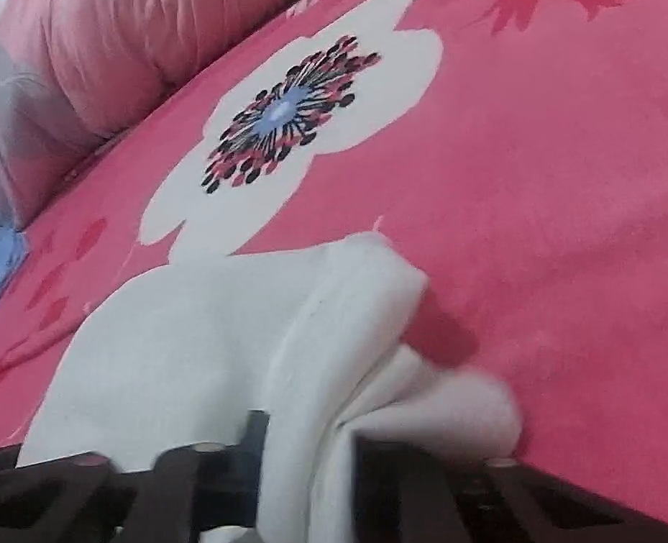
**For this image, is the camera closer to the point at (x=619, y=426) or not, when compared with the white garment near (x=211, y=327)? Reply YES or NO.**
YES.

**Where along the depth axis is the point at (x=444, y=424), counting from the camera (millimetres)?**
About 98 mm.

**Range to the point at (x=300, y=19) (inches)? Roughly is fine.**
About 17 in.

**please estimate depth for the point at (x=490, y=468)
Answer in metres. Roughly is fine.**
About 0.09 m.

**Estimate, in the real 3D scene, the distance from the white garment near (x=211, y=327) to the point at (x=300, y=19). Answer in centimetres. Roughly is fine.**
About 37 cm.

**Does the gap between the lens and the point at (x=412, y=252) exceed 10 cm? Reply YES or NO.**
YES.

